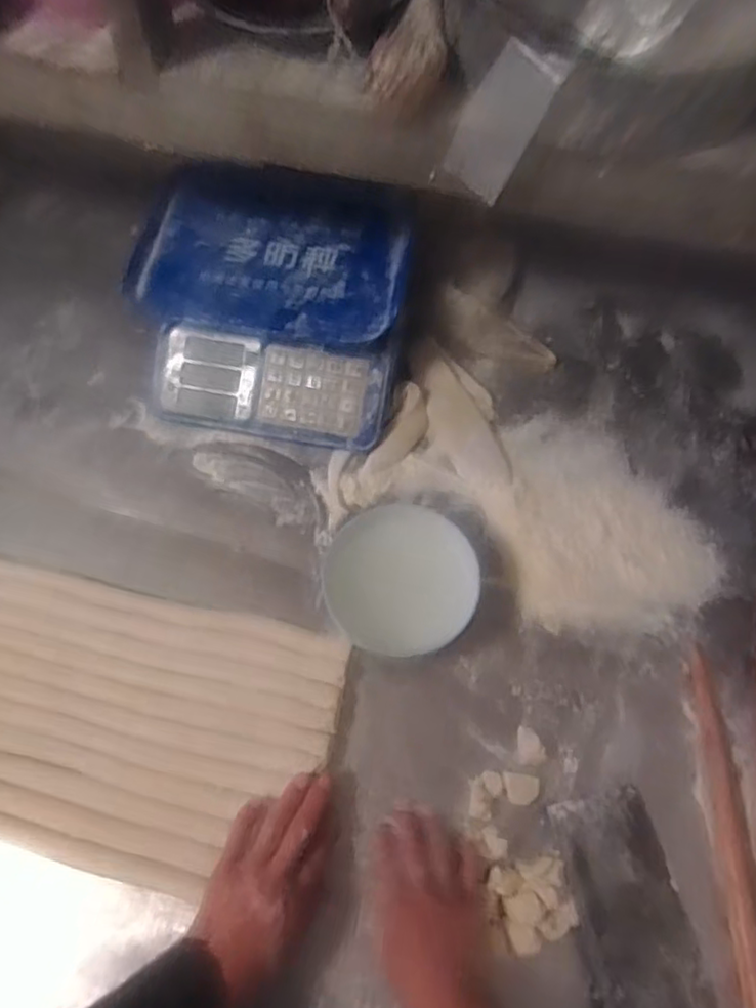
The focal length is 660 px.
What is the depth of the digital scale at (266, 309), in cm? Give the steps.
Edges: (122, 285), (406, 285)
Physical size ≈ 33.7 cm
Apparent size = 406 - 122 = 284 px
Depth = focal length * physical size / apparent size = 660 * 33.7 / 284 = 78.3 cm
